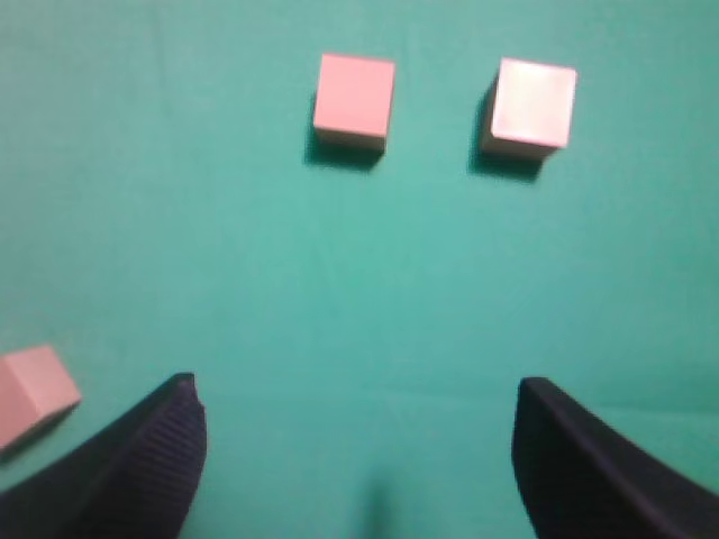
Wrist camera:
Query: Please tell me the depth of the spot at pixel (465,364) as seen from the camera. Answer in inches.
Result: 9.9 in
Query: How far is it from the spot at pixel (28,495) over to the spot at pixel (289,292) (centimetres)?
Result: 18.4 cm
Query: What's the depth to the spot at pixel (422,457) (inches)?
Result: 9.9 in
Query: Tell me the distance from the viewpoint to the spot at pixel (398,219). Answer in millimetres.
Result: 255 mm
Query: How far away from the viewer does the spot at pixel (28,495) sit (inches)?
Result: 2.8 in
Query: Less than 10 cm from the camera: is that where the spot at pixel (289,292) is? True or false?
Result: false
